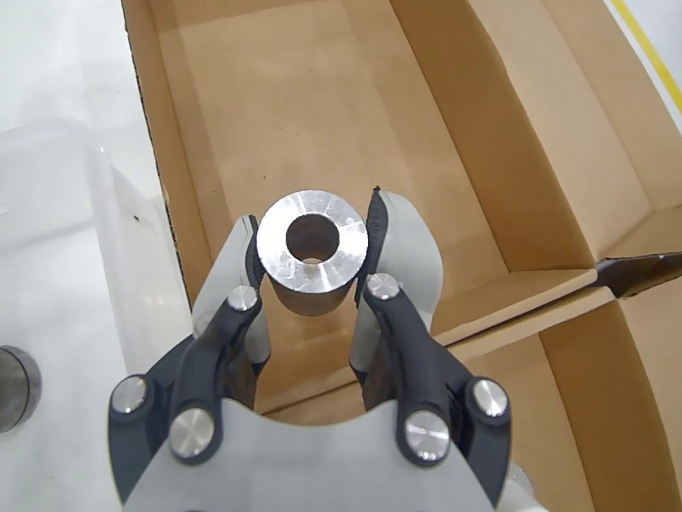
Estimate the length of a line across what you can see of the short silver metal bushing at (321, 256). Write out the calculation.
Actual size ≈ 3.7 cm
Edges: (258, 228), (358, 273)
Size in the image = √((358 - 258)² + (273 - 228)²) = 110 px
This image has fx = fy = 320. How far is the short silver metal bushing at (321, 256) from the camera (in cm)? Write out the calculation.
Distance = focal length · actual size / size in the image = 320 · 3.7 / 110 = 10.8 cm
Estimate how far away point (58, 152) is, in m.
0.135
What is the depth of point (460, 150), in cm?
24.2
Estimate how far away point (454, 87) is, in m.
0.232
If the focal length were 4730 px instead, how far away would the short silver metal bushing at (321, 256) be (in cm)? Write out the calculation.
Distance = focal length · actual size / size in the image = 4730 · 3.7 / 110 = 159.1 cm
